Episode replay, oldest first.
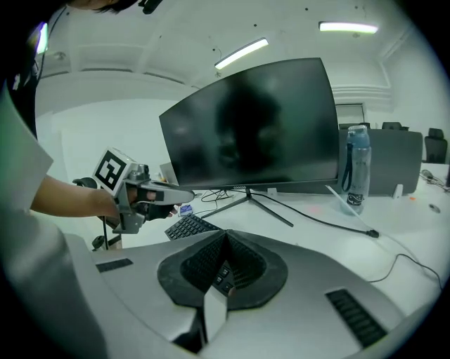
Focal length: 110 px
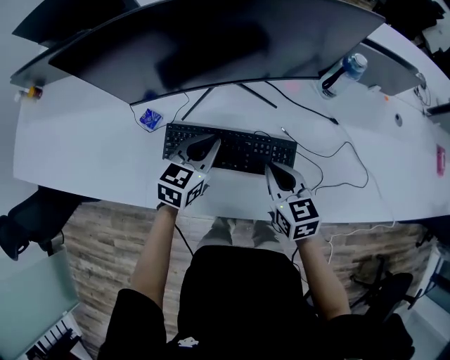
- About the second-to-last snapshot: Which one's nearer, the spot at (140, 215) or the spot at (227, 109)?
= spot at (140, 215)
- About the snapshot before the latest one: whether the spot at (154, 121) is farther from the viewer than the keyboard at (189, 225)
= yep
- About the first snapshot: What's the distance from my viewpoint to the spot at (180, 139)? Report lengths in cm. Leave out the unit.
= 38.6
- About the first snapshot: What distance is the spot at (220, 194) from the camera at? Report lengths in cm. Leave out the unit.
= 60.1
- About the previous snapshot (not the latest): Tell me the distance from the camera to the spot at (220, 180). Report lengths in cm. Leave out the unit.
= 38.4
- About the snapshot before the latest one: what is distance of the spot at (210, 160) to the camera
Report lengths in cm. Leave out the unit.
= 36.8
